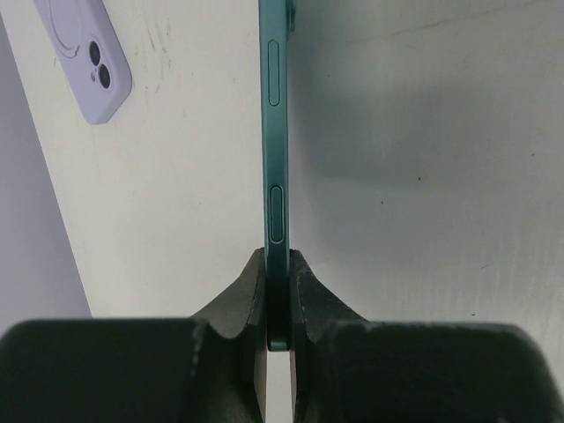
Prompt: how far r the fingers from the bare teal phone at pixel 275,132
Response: About 0.061 meters.

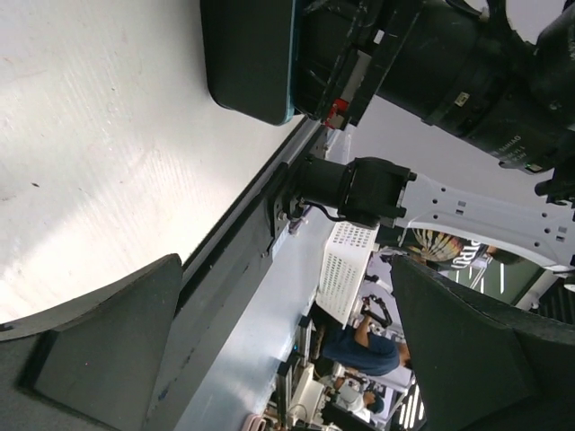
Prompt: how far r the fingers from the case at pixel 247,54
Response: About 0.139 meters.

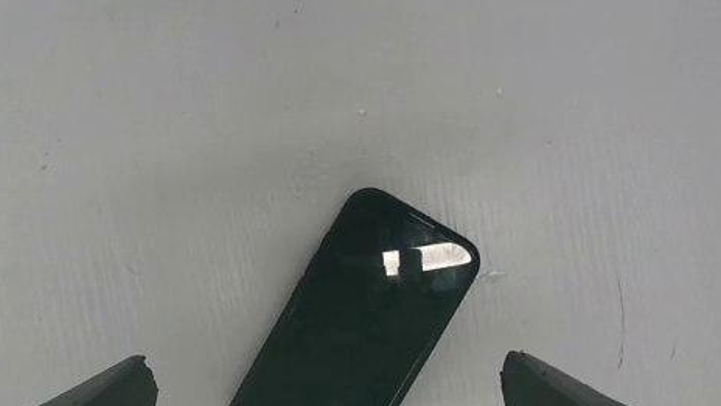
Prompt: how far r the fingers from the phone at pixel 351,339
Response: About 0.162 meters.

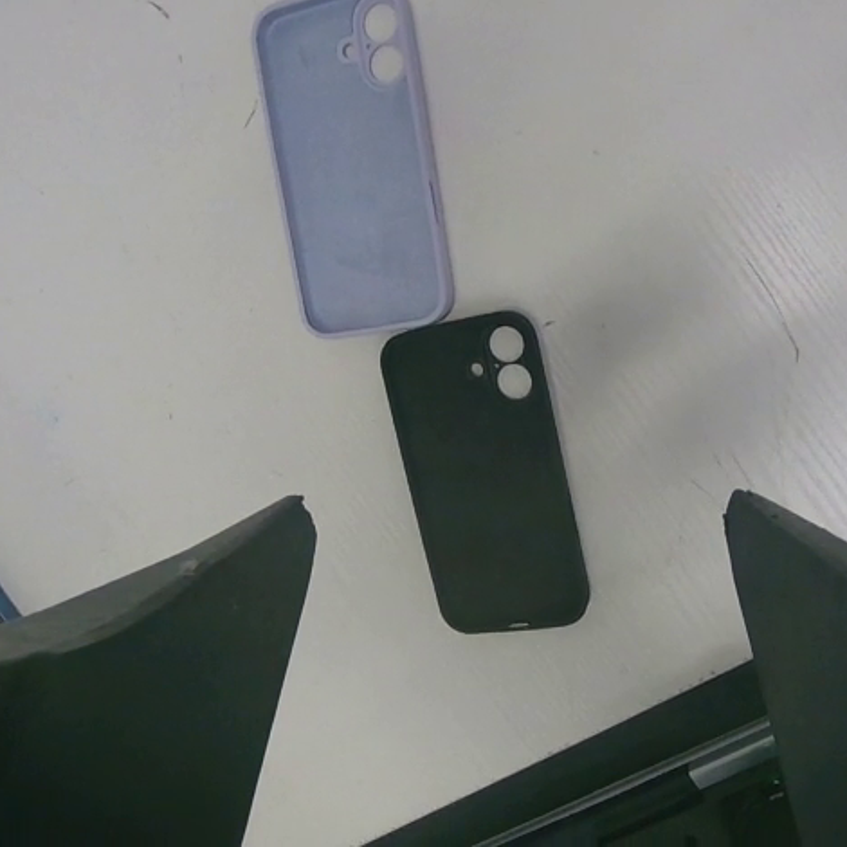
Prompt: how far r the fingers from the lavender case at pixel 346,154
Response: About 0.238 meters.

